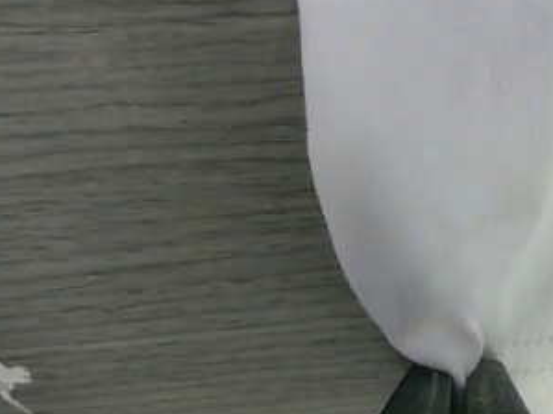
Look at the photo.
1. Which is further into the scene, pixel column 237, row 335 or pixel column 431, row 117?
Pixel column 237, row 335 is more distant.
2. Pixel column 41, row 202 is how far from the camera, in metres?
I'd estimate 0.138 m.
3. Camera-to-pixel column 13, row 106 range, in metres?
0.131 m, roughly.
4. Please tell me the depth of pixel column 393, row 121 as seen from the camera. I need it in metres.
That's 0.126 m.
